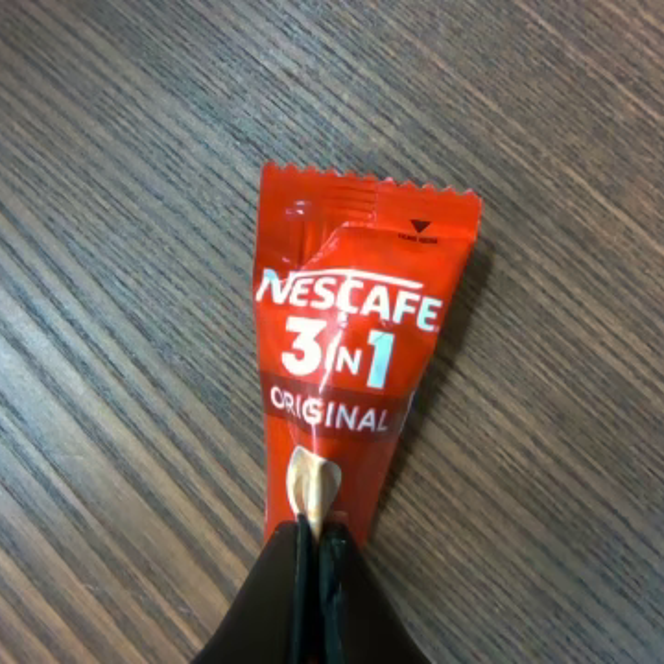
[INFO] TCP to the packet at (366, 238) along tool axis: 2 cm.
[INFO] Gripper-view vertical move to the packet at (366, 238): Up.
